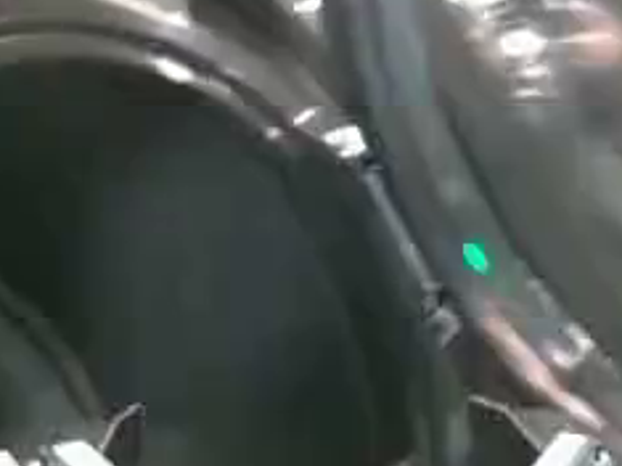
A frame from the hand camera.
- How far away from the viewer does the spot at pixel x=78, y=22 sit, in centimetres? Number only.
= 52.8
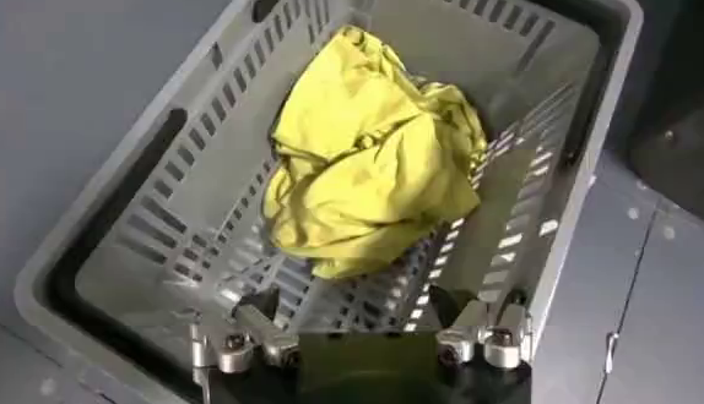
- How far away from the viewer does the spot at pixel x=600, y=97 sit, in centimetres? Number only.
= 34.9
